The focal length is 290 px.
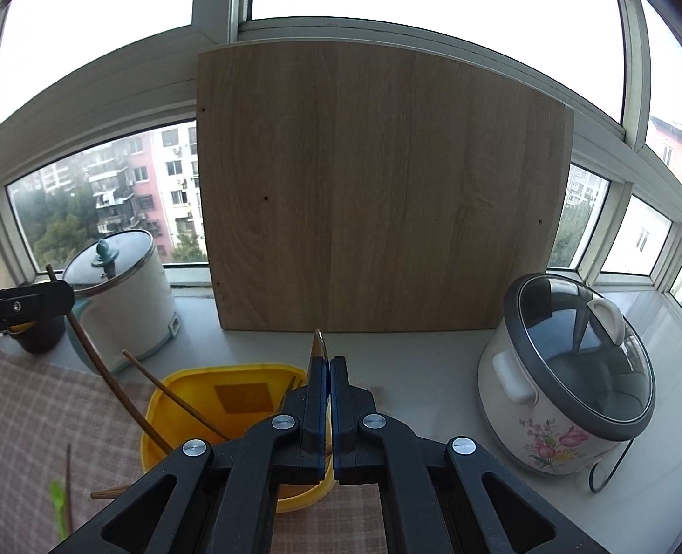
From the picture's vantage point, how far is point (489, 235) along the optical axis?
1.249 ft

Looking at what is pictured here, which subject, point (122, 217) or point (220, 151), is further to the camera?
point (122, 217)

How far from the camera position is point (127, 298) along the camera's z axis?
0.992 feet

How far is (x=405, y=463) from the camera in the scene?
2.32 inches

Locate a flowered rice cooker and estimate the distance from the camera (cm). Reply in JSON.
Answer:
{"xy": [566, 377], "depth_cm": 20.4}

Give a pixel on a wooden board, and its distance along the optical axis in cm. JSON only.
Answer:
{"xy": [380, 191], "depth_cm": 34.6}

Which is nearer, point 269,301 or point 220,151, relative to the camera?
point 220,151

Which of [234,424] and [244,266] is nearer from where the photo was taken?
[234,424]

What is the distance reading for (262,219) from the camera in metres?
0.353

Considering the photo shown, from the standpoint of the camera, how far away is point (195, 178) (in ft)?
1.403

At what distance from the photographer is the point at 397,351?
41.9 centimetres

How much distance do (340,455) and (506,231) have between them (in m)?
0.418

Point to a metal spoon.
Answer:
(318, 343)

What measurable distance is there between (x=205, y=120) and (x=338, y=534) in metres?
0.490

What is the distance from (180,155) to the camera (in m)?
0.399

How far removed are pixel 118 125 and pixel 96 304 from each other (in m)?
0.281

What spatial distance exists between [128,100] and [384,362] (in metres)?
0.546

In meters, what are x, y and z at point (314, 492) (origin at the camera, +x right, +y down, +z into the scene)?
(-0.015, 0.132, 0.139)

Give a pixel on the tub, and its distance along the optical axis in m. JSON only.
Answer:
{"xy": [249, 372], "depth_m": 0.217}

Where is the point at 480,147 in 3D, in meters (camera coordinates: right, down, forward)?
(0.187, -0.174, 0.322)

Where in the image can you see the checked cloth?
(21,424)

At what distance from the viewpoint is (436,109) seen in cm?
30.0

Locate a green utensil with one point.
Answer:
(58,498)
